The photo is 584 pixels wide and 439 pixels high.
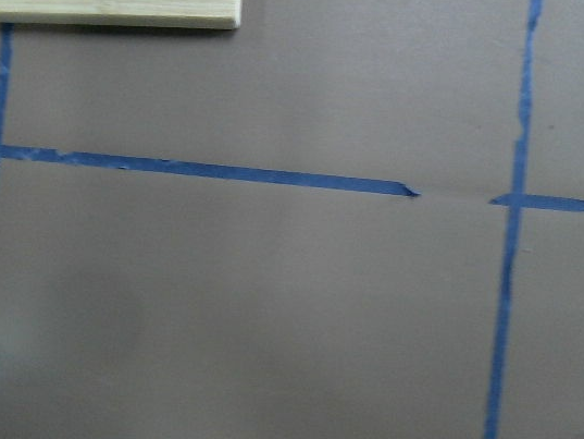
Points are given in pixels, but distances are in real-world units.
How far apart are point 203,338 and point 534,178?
10.88 inches

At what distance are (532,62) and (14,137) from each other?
0.40 meters

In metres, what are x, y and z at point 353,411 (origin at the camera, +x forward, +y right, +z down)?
(0.373, 0.046, 0.142)

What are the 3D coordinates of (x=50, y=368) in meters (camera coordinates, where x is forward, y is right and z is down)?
(0.373, -0.179, 0.111)

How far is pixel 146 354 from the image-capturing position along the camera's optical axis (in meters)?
0.37

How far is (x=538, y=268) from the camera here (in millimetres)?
377

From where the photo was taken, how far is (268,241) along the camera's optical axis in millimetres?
377

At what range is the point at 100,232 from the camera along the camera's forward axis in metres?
0.38

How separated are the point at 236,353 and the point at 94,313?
0.361 ft

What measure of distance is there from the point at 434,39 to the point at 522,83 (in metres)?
0.07

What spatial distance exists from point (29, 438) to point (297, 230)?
0.821ft

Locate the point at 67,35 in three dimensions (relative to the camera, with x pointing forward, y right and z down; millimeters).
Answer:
(381, -170, -139)

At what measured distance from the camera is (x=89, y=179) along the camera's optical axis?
37.8cm

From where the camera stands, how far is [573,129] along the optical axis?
1.250 feet

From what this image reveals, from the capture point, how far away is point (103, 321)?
374mm

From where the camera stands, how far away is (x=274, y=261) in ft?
1.24

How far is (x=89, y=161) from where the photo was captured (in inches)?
14.88

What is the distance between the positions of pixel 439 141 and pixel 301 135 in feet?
0.34
